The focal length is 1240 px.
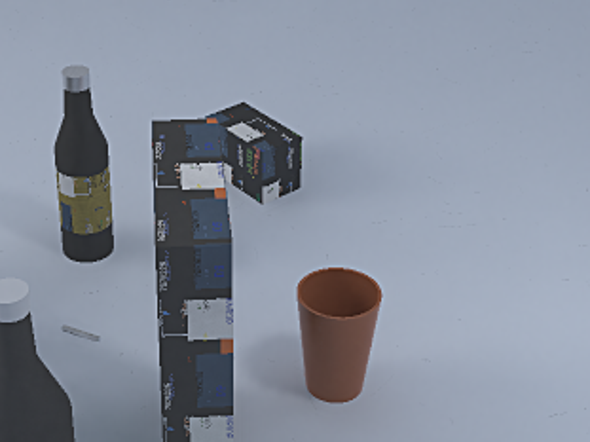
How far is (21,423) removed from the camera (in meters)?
0.91

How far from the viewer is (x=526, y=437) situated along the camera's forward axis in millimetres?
1211

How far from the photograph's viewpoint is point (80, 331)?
51.47 inches

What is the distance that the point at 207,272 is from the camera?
3.063 feet

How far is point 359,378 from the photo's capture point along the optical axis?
1231mm

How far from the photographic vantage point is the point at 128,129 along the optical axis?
167.3 centimetres
